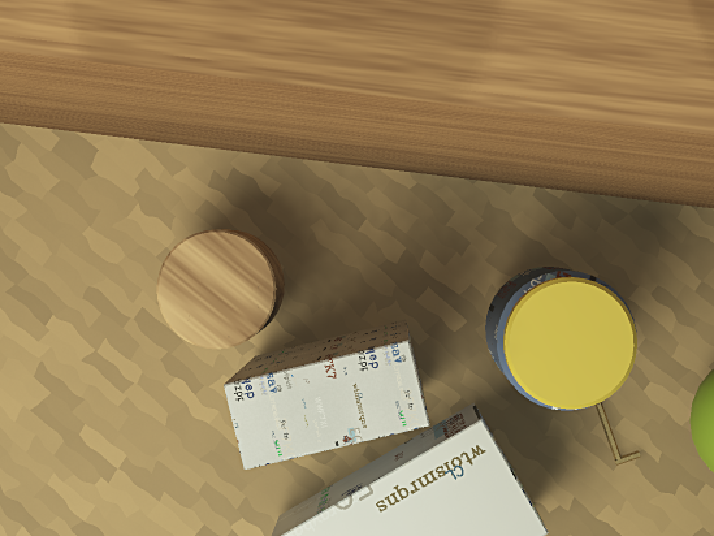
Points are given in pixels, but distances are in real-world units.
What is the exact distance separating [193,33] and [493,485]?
43.1 centimetres

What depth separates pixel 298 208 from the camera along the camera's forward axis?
85.2 cm

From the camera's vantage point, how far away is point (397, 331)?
77.1 centimetres

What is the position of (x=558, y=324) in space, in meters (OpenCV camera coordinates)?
(0.096, 0.027, 0.734)

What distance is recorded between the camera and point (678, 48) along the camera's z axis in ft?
1.288

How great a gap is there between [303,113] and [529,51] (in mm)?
118

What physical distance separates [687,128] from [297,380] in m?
0.330

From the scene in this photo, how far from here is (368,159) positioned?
75.8 centimetres

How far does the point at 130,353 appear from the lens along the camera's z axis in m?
0.856

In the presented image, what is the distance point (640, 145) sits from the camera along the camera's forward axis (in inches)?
17.90

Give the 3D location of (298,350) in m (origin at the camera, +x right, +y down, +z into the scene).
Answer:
(-0.031, 0.044, 0.808)

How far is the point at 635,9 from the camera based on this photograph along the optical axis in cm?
39.3

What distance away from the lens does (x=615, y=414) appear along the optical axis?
85.1 cm

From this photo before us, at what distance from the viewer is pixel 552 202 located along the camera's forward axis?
33.42 inches

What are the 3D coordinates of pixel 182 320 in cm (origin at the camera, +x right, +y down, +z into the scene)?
(-9.0, 2.7, 79.0)
